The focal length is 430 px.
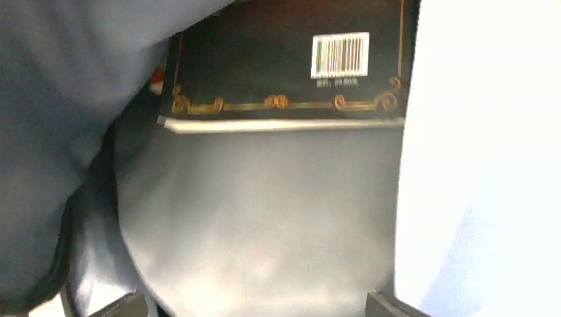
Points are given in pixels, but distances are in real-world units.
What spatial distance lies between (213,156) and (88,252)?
0.108 metres

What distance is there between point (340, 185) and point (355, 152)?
20 millimetres

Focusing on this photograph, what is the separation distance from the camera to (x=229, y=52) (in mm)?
264

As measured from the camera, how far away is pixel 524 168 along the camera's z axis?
0.226 meters

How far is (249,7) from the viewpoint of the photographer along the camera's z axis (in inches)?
10.44

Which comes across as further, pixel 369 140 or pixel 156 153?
pixel 156 153

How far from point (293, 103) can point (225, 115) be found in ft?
0.140

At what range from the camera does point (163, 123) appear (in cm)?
27.6

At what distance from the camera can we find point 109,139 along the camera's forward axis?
0.304 meters

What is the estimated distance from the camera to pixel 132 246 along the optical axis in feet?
0.866

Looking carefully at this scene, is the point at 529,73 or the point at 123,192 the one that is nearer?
the point at 529,73

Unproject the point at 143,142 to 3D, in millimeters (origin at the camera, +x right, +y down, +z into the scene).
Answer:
(-93, -11, 287)

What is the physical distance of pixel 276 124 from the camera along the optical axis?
247 millimetres

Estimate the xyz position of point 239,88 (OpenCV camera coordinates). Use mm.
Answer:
(-25, -42, 257)

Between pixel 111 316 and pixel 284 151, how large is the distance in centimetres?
15.3

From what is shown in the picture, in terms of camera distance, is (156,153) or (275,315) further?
(156,153)

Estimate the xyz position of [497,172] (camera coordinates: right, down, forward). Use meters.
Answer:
(0.115, 0.008, 0.231)

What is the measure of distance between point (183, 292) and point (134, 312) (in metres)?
0.127

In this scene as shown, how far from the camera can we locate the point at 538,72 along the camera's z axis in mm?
233

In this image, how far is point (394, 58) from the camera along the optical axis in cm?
23.1

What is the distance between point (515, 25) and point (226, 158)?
17.5cm
